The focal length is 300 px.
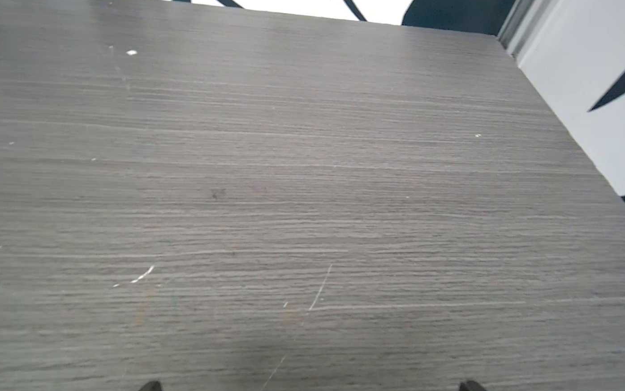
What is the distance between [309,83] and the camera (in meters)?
0.287

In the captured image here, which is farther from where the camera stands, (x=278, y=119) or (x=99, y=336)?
(x=278, y=119)

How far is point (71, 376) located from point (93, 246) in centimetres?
6.2

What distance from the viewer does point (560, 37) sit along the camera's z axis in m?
0.376

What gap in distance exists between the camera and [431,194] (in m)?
0.215

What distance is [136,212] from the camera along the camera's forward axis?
0.582ft

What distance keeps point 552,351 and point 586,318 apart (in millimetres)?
36

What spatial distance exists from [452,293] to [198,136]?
195mm

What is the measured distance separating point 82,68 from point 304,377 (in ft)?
0.937

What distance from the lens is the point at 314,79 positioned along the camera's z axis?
0.291m

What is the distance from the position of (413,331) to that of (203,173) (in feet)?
0.513

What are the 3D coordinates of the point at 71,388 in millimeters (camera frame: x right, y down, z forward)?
(-100, 75, 120)

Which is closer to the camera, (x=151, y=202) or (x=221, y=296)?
(x=221, y=296)

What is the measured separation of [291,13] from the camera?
37.0 cm

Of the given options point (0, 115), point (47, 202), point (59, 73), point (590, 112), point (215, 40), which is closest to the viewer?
point (47, 202)

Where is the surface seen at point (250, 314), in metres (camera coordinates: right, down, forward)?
(-0.031, 0.056, 0.147)

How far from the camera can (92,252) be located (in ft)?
0.521

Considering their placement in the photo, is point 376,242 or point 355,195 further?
point 355,195

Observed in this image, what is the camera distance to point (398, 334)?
14.9 cm

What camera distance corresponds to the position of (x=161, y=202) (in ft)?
0.604

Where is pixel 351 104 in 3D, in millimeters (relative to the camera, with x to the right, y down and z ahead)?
(34, -74, 274)

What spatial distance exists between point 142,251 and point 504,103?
33.5 centimetres

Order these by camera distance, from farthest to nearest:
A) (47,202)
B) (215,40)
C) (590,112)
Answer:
(590,112)
(215,40)
(47,202)
